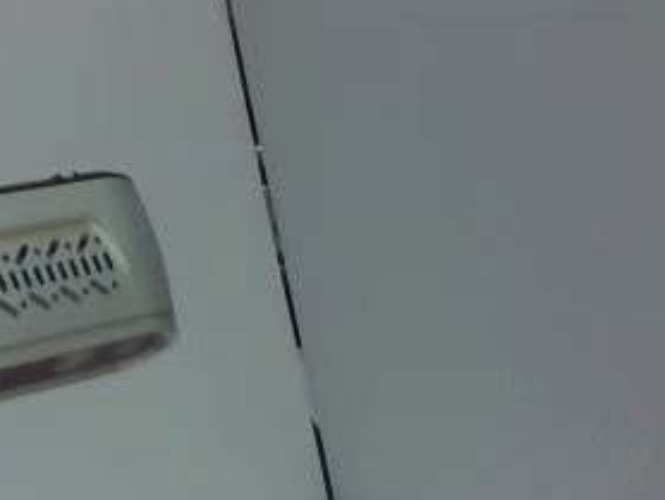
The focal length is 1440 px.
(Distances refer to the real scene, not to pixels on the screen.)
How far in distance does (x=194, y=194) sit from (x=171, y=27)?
0.357 ft

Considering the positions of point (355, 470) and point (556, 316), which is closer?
point (556, 316)

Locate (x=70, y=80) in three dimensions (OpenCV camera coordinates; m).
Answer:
(-0.165, -0.107, 0.908)

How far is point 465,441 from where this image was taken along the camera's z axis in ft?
2.744

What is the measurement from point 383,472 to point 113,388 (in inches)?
7.11

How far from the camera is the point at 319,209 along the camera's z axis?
91.7 cm

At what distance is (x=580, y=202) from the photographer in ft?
2.342

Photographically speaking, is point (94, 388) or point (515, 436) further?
point (94, 388)

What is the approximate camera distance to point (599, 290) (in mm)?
715

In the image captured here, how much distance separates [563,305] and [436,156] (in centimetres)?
11.7

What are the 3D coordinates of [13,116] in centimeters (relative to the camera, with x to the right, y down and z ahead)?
(-19.7, -8.4, 88.9)

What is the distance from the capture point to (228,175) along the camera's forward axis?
3.146 feet

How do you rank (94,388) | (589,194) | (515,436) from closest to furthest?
(589,194), (515,436), (94,388)

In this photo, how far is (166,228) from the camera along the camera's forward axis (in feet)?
3.074

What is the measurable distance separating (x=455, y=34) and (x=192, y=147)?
0.240m

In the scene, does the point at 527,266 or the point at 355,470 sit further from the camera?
the point at 355,470

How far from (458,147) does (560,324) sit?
112 millimetres

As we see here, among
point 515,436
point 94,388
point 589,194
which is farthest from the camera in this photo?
point 94,388

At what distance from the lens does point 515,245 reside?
2.498ft

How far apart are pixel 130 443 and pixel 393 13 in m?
0.322

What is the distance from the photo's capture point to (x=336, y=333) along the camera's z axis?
3.060 feet

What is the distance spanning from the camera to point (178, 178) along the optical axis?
3.089 ft

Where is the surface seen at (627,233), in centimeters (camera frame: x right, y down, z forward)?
(13.5, -0.7, 69.1)
